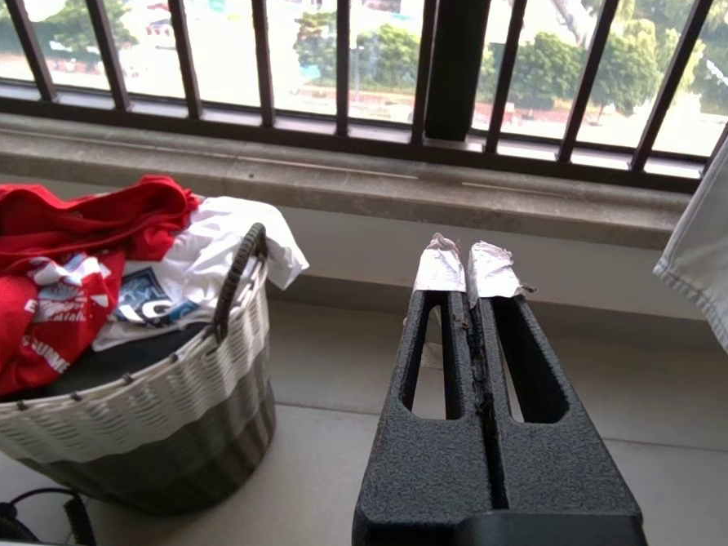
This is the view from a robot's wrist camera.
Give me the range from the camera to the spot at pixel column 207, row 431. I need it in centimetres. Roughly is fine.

65 cm.

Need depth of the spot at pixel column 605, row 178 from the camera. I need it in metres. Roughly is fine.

0.89 m.

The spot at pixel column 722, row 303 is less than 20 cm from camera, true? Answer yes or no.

No.

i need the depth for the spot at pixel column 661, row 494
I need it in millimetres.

790 mm.

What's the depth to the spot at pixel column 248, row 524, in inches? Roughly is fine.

30 in.

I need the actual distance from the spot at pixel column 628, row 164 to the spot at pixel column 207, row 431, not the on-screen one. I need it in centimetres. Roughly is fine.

78 cm.

